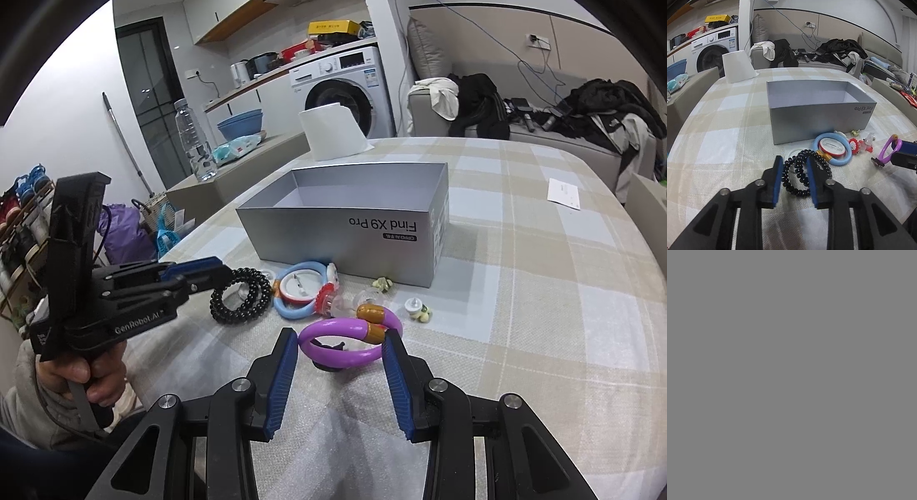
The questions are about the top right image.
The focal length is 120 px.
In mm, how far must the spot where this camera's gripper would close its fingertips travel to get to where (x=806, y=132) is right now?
57

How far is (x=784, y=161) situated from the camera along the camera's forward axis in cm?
15.4

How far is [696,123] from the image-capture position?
20.8cm

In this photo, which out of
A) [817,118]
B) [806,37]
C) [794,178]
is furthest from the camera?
[806,37]

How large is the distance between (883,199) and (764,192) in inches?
6.11

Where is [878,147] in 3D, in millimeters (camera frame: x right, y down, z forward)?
(159, 39, 175)

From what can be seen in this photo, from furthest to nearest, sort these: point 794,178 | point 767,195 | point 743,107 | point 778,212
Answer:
point 743,107
point 794,178
point 778,212
point 767,195

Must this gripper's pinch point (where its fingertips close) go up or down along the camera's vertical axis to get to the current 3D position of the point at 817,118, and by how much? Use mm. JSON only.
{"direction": "up", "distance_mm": 50}

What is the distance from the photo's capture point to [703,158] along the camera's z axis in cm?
14.4

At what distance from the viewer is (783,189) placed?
0.404 ft

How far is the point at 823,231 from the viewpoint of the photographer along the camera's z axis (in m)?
0.083

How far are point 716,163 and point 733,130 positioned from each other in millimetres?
73

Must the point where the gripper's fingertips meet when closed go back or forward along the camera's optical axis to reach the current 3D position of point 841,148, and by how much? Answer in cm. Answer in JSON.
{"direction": "forward", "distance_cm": 3.4}

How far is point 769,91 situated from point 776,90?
1.3 centimetres

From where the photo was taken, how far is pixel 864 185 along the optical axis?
12.2cm

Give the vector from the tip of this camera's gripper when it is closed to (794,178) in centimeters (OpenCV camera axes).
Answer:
(0.0, 2.3, 0.6)

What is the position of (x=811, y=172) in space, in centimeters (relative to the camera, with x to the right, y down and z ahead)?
(1.6, 4.0, 9.2)

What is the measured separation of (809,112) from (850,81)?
42.7 centimetres

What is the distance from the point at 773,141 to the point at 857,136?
0.151m

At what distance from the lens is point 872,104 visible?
170 mm

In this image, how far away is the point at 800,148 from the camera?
0.171m

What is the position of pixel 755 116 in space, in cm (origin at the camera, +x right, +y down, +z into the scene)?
(-7.3, -1.6, 22.8)

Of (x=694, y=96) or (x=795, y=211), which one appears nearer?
(x=795, y=211)

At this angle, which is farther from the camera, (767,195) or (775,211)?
(775,211)

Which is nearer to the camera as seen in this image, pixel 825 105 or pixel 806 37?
pixel 825 105

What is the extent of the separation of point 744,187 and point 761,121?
5.04 inches

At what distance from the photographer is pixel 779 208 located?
104mm
